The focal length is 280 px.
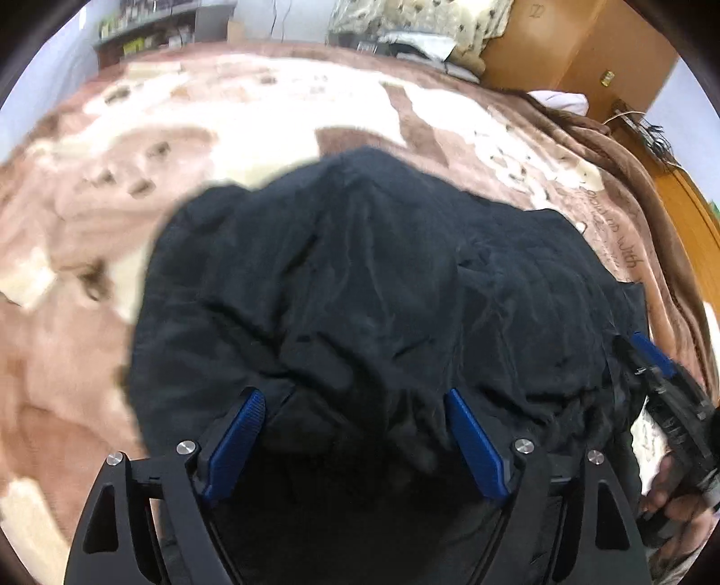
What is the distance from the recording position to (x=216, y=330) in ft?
0.407

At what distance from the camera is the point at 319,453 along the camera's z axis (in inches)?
4.44

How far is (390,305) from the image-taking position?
13.6cm

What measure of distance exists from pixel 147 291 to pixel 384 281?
0.133m

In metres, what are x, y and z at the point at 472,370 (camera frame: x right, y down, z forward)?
(0.062, 0.029, 0.137)

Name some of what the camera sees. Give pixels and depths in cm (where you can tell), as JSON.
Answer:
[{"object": "large black garment", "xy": [360, 270], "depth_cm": 14.1}, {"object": "wooden wardrobe", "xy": [563, 54]}]

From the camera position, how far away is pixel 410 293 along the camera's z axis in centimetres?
13.9

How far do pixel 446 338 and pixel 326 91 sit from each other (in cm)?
49.0

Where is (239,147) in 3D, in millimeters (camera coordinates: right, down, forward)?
(-133, -191, 254)

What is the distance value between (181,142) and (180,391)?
311 mm

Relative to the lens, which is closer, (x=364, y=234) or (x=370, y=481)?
(x=370, y=481)

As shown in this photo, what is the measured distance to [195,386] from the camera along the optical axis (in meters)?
0.111

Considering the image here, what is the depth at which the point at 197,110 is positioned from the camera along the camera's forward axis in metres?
0.283

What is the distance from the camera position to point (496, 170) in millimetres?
367

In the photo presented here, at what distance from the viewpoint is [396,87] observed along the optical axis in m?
0.463

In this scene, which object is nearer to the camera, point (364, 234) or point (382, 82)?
point (364, 234)

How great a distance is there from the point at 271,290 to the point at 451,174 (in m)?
0.298

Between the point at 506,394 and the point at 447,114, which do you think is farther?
the point at 447,114
